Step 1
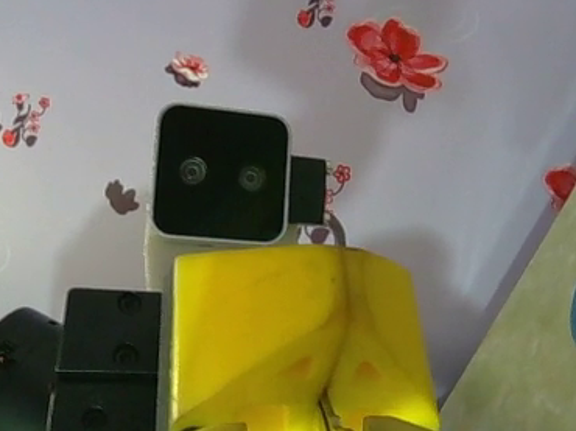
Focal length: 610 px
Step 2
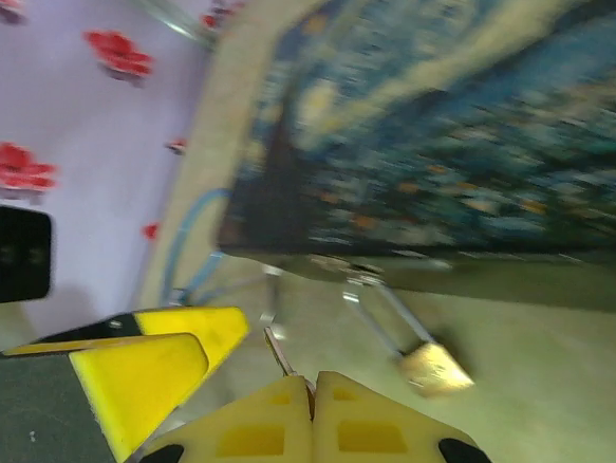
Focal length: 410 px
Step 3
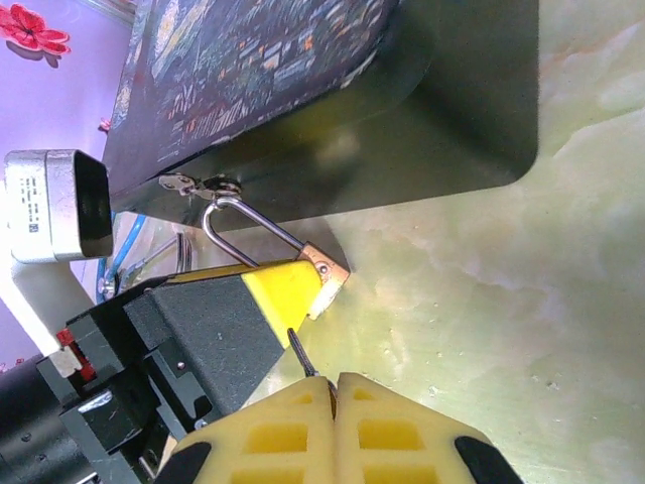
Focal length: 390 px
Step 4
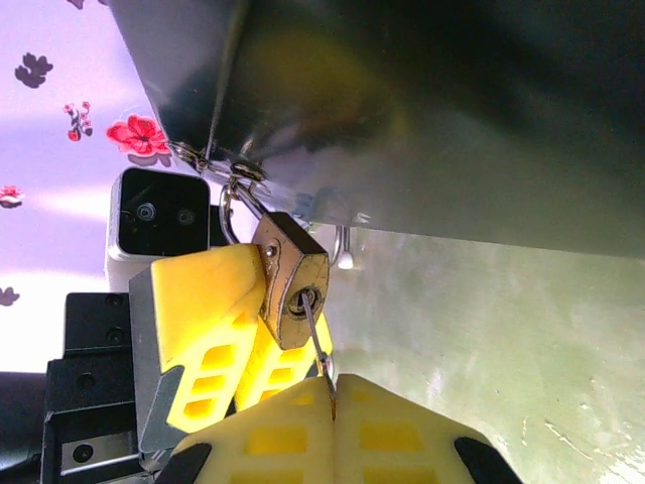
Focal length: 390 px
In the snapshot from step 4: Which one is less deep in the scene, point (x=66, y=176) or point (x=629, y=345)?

That would be point (x=629, y=345).

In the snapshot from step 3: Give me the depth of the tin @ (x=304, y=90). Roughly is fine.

The camera is 10 cm from the tin @ (x=304, y=90).

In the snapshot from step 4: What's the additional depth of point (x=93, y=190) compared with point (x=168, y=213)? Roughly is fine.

Looks like 48 cm.

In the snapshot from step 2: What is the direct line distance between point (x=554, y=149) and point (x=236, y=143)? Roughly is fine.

Roughly 46 cm.

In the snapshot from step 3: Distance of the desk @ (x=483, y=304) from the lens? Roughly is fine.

I'd estimate 14 cm.

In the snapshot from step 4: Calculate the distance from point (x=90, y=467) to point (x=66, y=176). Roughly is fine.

About 66 cm apart.

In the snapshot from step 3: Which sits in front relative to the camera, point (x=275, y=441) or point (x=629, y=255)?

Point (x=275, y=441) is the nearer one.

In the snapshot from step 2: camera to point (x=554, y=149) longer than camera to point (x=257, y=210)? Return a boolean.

false

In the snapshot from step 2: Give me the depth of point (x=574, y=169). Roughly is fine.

I'd estimate 12 cm.

